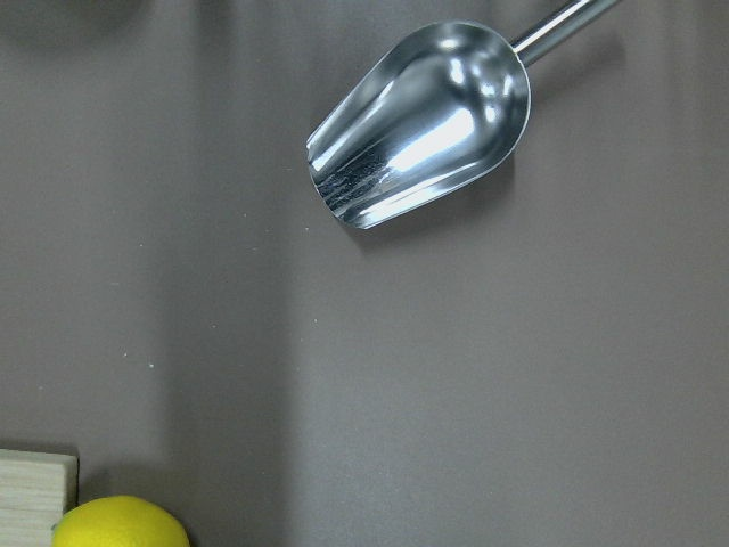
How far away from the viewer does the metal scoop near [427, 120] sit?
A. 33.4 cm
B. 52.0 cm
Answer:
A
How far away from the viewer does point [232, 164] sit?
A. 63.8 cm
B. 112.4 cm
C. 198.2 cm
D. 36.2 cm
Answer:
D
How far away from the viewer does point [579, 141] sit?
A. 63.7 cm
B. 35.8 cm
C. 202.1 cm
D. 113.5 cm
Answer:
B
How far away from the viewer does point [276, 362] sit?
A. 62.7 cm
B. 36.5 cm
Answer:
B
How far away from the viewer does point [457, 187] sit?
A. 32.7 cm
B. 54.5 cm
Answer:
A
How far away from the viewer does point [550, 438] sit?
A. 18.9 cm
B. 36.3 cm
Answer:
B
